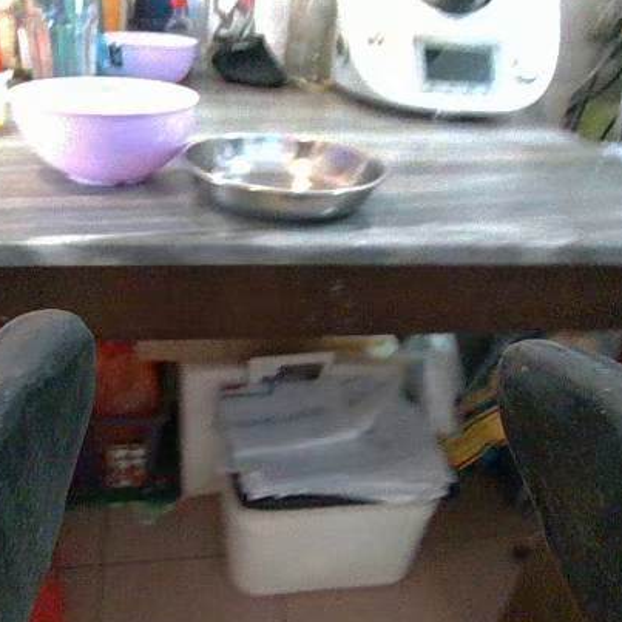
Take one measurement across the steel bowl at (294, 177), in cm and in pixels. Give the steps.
Actual span ~ 13.7 cm
Edges: (196, 177), (383, 177)
Span in the image = 383 - 196 = 187 px
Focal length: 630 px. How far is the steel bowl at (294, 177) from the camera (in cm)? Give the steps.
Depth = focal length * actual span / span in the image = 630 * 13.7 / 187 = 46.2 cm
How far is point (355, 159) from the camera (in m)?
0.497
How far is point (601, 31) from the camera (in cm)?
99.4
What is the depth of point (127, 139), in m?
0.429
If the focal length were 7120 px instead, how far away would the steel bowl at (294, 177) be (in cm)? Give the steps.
Depth = focal length * actual span / span in the image = 7120 * 13.7 / 187 = 521.6 cm
